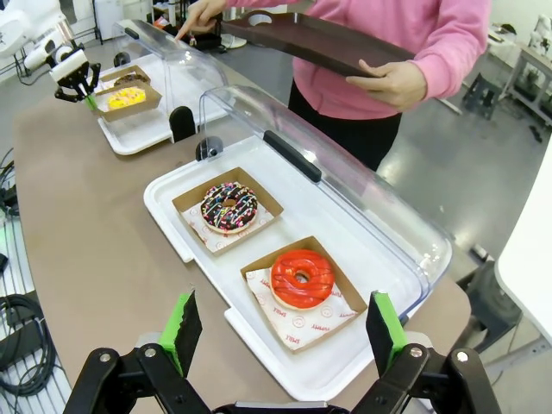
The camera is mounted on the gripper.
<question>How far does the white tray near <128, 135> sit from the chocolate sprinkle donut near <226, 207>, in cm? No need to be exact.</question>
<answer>34</answer>
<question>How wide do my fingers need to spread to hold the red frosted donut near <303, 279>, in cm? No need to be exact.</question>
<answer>9</answer>
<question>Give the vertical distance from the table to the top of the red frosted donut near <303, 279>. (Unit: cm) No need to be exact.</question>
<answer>4</answer>
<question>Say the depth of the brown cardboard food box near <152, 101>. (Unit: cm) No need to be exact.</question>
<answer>64</answer>
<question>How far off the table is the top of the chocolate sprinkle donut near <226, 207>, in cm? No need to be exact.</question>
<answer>4</answer>
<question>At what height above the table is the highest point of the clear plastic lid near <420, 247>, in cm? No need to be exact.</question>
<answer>20</answer>
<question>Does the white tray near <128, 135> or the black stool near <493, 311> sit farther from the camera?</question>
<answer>black stool</answer>
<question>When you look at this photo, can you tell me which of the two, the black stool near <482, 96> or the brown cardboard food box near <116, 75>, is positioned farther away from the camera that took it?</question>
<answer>black stool</answer>
